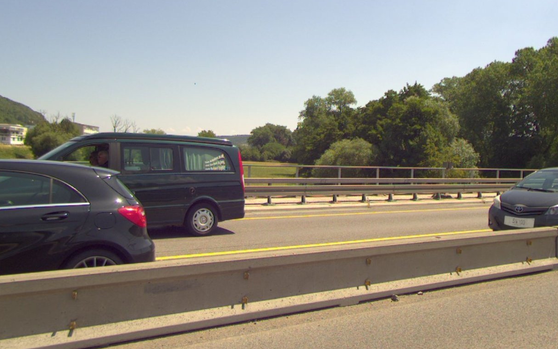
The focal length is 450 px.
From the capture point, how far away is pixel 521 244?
6605 mm

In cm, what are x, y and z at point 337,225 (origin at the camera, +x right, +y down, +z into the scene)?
(135, 112, 1050)

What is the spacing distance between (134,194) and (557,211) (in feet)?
26.7

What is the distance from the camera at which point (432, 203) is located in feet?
52.6

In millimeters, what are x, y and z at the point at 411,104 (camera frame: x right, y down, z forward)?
(21391, -10928, 73829)

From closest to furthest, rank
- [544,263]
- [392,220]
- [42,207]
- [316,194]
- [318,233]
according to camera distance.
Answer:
[42,207], [544,263], [318,233], [392,220], [316,194]

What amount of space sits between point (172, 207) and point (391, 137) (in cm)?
7081

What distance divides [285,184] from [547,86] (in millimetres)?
81257

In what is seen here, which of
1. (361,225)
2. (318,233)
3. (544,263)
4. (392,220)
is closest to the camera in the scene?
(544,263)

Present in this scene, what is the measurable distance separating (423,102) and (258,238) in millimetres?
72494

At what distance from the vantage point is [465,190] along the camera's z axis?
21127mm

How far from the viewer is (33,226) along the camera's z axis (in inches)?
156

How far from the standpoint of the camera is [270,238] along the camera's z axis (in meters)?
8.40

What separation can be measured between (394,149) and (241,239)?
6629 cm

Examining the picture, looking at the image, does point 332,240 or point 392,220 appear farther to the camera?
point 392,220

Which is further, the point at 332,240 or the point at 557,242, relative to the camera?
the point at 332,240

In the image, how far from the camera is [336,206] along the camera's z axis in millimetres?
14384

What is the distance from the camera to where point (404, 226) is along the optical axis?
34.2 ft

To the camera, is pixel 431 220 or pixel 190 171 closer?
pixel 190 171

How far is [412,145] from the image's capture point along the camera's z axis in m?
70.0

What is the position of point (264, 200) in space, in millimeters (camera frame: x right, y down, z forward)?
(-466, 801, 14455)

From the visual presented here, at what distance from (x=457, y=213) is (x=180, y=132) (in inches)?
336

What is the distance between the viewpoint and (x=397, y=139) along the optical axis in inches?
2852
